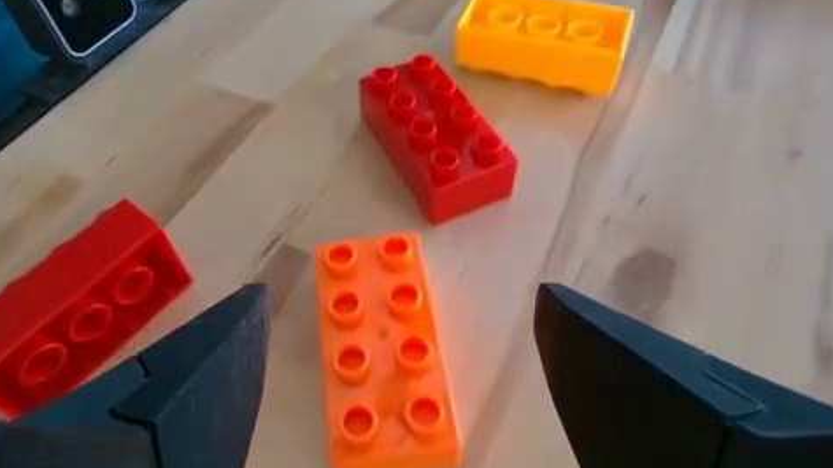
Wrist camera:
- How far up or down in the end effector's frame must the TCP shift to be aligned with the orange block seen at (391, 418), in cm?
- 4.1 centimetres down
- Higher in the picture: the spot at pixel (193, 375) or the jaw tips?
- the jaw tips
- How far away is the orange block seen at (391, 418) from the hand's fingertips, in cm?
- 4.5 centimetres
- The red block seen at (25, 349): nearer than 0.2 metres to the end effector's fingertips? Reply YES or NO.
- YES
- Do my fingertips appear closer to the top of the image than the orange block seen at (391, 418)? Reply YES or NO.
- YES
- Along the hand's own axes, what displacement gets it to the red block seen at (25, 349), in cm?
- 9.9 centimetres left, 3.2 centimetres down, 3.2 centimetres forward
